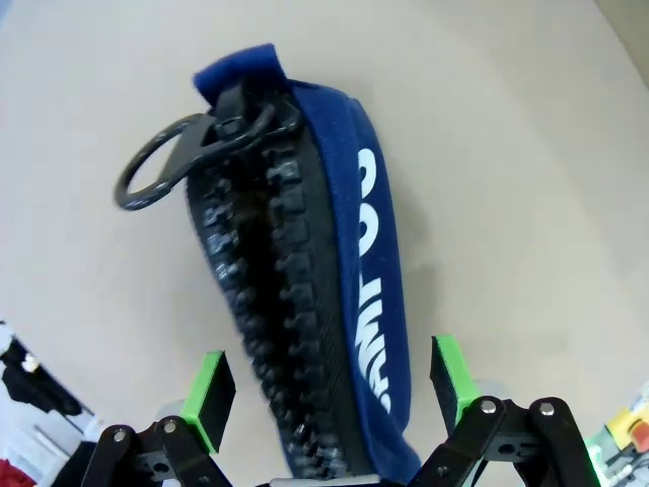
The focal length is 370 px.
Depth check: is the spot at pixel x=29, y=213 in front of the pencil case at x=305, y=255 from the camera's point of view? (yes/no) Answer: No
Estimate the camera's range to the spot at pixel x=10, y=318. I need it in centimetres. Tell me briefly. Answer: Along the camera's viewing axis, the spot at pixel x=10, y=318 is 21.4cm out.
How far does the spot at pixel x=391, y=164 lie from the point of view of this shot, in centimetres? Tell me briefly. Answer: The spot at pixel x=391, y=164 is at a depth of 18.2cm.
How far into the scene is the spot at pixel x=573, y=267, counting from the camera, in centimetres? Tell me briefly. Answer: The spot at pixel x=573, y=267 sits 19.9cm from the camera.
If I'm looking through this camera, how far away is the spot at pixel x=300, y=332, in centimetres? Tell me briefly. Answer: The camera sees the spot at pixel x=300, y=332 at a depth of 9.7cm.
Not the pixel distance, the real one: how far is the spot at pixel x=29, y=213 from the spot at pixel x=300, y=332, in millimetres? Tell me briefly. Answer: Between the spot at pixel x=29, y=213 and the spot at pixel x=300, y=332, the distance is 218mm.
